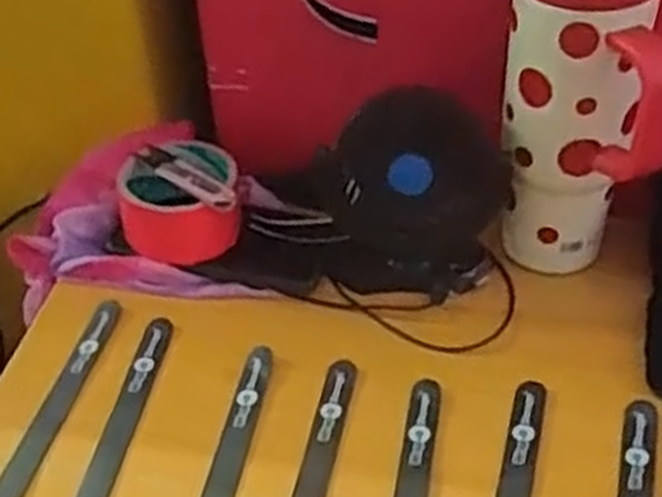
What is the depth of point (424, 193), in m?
0.621
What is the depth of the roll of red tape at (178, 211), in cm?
71.2
